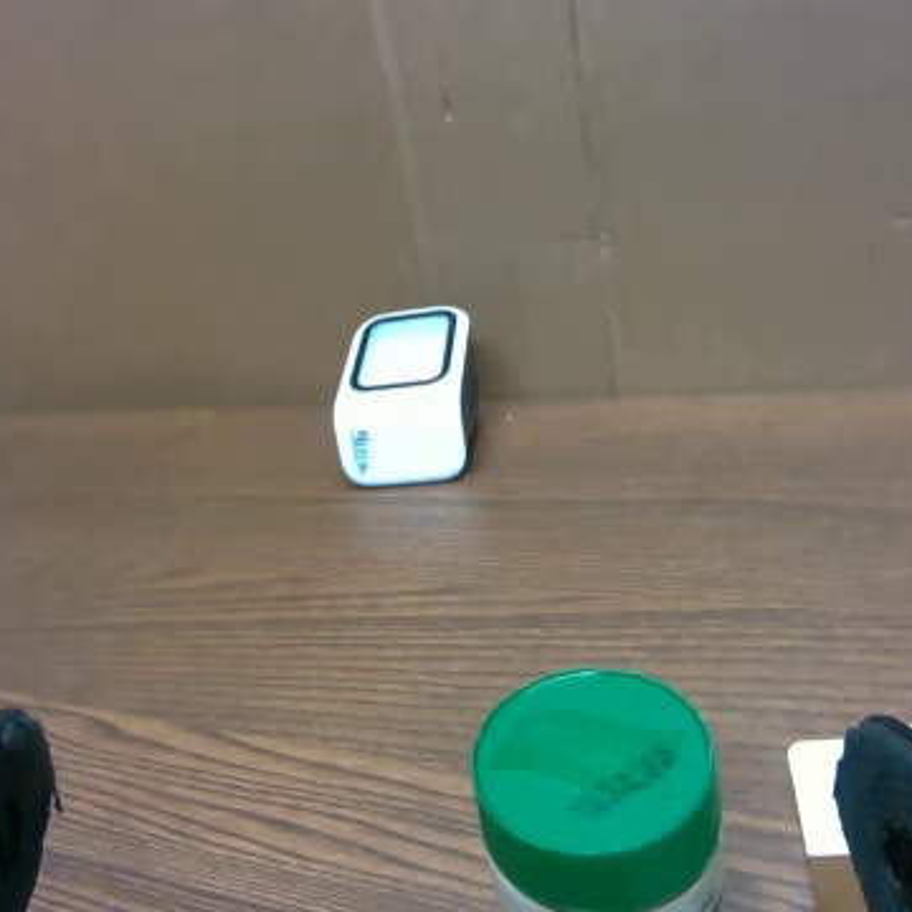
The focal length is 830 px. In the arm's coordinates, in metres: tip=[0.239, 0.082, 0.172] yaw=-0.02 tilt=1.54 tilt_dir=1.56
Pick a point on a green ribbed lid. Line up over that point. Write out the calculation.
Green ribbed lid: pixel (596, 761)
Going straight down, the gripper lands: below the picture
Error right in the picture ≈ 0.019 m
Error up in the picture ≈ 0.091 m
Picture right, in the arm's axes = (cos(yaw), sin(yaw)) = (cos(-0.02), sin(-0.02)) = (1.000, -0.020)
Picture up, in the arm's axes = (-sin(yaw), cos(yaw)) = (0.020, 1.000)
Move = error right * picture right + error up * picture up = 0.019 * (1.000, -0.020) + 0.091 * (0.020, 1.000) = (0.021, 0.091) m
Target = tip + move = (0.239, 0.082) + (0.021, 0.091) = (0.260, 0.173) m
Length of the move = sqrt(0.021^2 + 0.091^2) = 0.093 m
Lined up already (within 0.02 m)? 0.093 >= 0.02, so no
